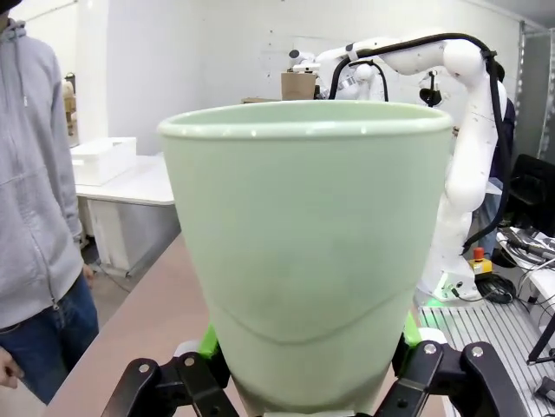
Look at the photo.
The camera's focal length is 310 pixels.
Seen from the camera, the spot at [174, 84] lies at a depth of 8 feet.
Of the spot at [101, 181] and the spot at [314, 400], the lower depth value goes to the spot at [314, 400].
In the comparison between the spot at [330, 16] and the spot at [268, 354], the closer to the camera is the spot at [268, 354].
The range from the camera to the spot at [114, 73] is 5 feet.
